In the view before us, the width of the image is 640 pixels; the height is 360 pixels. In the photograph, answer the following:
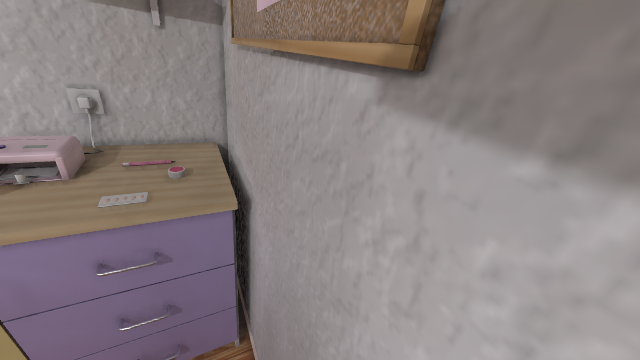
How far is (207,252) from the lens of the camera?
0.745m

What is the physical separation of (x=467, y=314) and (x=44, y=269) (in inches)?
33.58

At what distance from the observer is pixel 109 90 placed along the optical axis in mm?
832

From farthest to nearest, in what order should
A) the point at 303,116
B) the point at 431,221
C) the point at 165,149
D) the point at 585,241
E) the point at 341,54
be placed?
the point at 165,149 → the point at 303,116 → the point at 341,54 → the point at 431,221 → the point at 585,241

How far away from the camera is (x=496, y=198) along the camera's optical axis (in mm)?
138

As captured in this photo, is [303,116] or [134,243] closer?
[303,116]

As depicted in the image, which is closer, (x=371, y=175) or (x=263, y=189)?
(x=371, y=175)

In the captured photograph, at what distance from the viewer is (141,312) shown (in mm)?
736

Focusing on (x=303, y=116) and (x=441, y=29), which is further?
(x=303, y=116)

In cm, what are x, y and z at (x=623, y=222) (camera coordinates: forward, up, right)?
(9.7, -1.7, 12.4)

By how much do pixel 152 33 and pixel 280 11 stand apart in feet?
2.387

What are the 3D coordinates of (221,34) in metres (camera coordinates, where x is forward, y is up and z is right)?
(0.903, 0.550, -0.372)

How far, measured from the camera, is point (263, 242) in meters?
0.673

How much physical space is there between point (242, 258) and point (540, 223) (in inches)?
43.69

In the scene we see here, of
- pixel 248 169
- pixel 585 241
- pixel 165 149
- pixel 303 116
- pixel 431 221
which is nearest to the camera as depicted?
pixel 585 241

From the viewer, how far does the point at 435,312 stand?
0.600 ft

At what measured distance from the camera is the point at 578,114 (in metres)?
0.105

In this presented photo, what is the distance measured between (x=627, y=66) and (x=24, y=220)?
88.5 centimetres

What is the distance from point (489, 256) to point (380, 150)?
114 mm

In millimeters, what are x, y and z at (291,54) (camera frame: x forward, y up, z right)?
(370, 194, -44)

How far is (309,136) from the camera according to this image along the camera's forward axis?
0.344 m

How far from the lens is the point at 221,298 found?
86.4 cm
